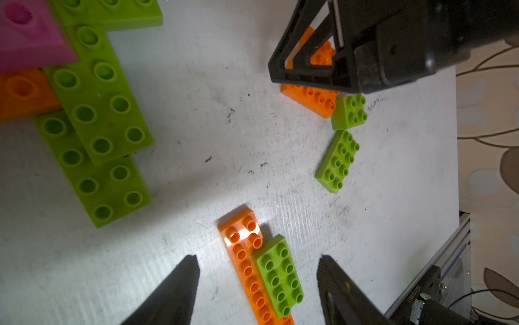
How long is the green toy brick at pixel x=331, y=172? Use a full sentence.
Measured end to end, the green toy brick at pixel x=331, y=172 is approximately 65 millimetres.
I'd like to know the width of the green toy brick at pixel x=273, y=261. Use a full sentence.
The green toy brick at pixel x=273, y=261 is approximately 30 millimetres in width.
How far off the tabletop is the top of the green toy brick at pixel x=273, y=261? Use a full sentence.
Measured up from the tabletop, the highest point of the green toy brick at pixel x=273, y=261 is at 22 millimetres.
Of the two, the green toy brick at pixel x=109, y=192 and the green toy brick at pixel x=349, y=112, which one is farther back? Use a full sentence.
Of the green toy brick at pixel x=109, y=192 and the green toy brick at pixel x=349, y=112, the one with the larger depth is the green toy brick at pixel x=349, y=112.
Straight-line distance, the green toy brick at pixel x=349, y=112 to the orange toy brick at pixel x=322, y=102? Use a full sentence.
The distance from the green toy brick at pixel x=349, y=112 to the orange toy brick at pixel x=322, y=102 is 36 millimetres.
